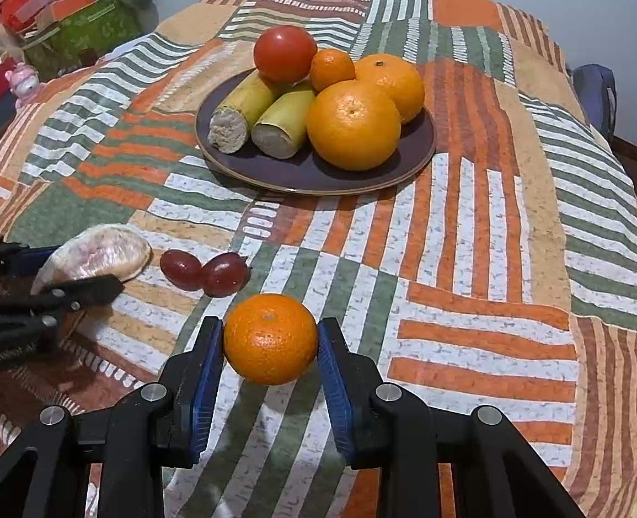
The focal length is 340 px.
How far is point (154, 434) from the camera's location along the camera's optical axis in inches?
2.48

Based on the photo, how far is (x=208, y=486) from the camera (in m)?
0.122

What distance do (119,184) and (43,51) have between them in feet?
4.976

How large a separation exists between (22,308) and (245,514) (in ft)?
0.464

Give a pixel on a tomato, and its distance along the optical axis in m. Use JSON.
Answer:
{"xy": [284, 54], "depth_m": 0.213}

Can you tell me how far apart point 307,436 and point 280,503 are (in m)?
0.035

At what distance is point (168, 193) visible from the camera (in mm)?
228

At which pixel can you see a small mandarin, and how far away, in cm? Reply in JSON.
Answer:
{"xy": [271, 339], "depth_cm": 10.5}

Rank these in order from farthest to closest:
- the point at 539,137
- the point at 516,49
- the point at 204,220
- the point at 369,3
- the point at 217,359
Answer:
the point at 369,3 > the point at 516,49 > the point at 539,137 > the point at 204,220 > the point at 217,359

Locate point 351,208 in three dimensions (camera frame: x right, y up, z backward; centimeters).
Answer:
(2.1, 3.2, -21.5)

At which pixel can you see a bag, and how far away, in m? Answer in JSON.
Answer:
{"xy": [73, 12], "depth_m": 0.857}

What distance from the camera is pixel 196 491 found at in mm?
119

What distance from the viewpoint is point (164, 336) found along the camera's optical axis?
0.165m

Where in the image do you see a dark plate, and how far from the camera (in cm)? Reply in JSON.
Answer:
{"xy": [419, 151], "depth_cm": 23.9}

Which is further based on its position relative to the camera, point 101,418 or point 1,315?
point 1,315

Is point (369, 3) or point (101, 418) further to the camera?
point (369, 3)

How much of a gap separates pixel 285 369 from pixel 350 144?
0.483 ft

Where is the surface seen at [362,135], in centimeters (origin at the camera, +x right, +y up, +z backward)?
(2.8, 7.5, -20.1)

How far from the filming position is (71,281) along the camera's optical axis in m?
0.154

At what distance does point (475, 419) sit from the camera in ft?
0.227

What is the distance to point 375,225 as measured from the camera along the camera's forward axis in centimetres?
20.9
